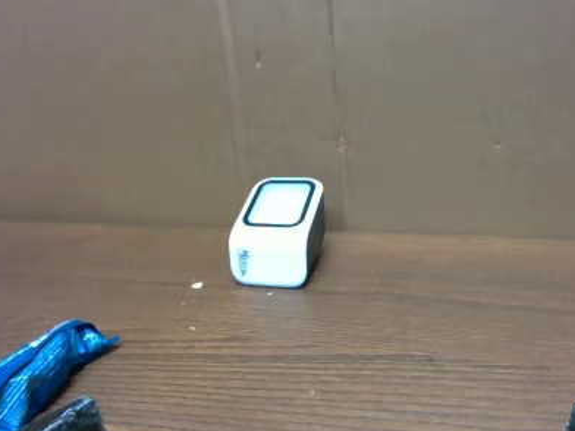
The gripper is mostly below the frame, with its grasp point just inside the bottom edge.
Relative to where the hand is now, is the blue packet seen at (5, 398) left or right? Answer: Left.
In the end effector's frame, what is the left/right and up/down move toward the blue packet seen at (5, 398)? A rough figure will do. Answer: 9 in to the left, 7 in down.
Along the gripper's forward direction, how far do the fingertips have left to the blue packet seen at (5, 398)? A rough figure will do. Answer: Around 8 in.
